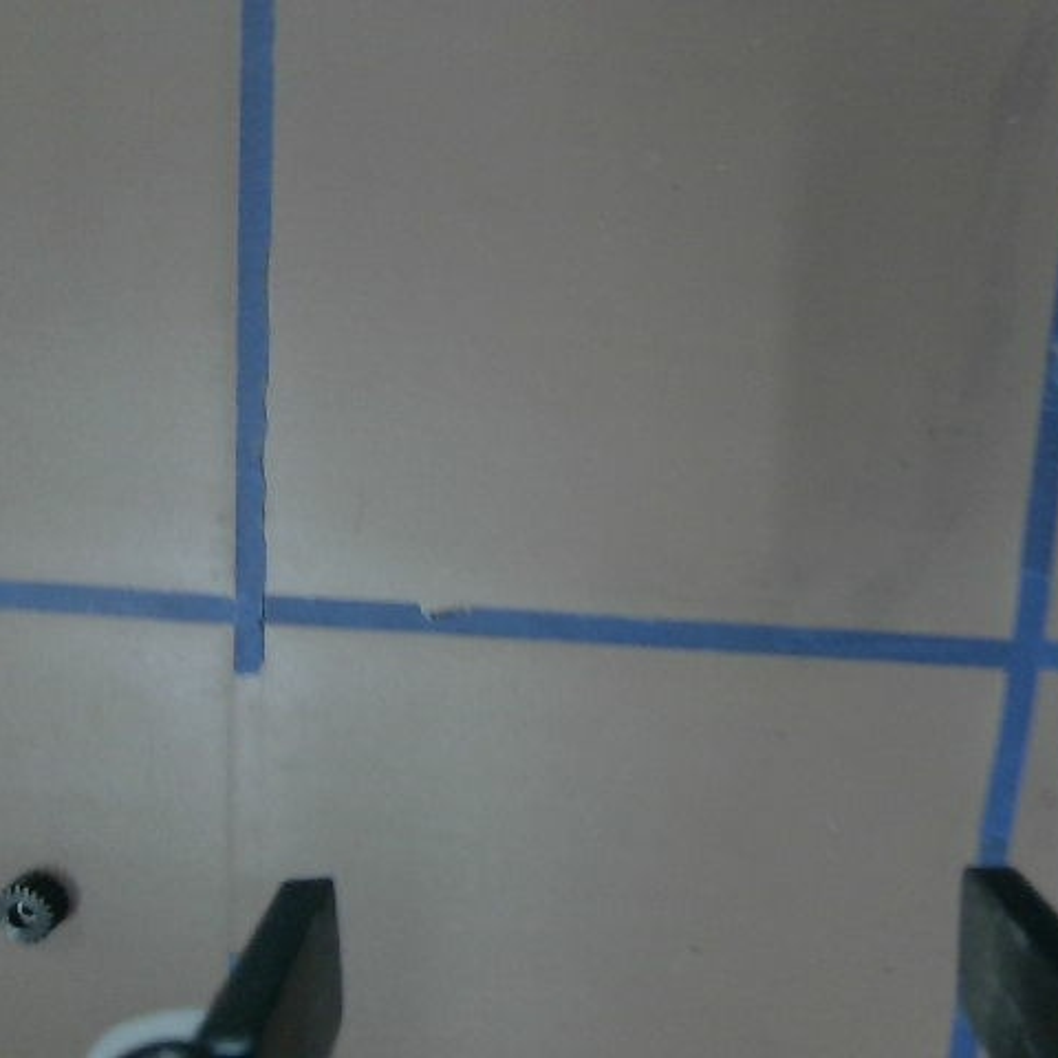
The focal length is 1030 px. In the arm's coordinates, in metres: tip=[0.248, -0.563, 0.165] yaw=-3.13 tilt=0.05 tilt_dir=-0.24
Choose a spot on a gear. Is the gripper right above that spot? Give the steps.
Gear: pixel (29, 904)
Where the gripper would land: (629, 657)
Error right in the image ≈ -0.202 m
Error up in the image ≈ -0.083 m
Image right, in the arm's axes = (cos(yaw), sin(yaw)) = (cos(-3.13), sin(-3.13)) = (-1.000, -0.012)
Image up, in the arm's axes = (-sin(yaw), cos(yaw)) = (0.012, -1.000)
Move = error right * image right + error up * image up = -0.202 * (-1.000, -0.012) + (-0.083) * (0.012, -1.000) = (0.201, 0.085) m
New position = tip + move = (0.248, -0.563) + (0.201, 0.085) = (0.449, -0.478) m
Length of the move = sqrt(0.201^2 + 0.085^2) = 0.218 m
Lined up (within 0.02 m)? 0.218 >= 0.02, so no
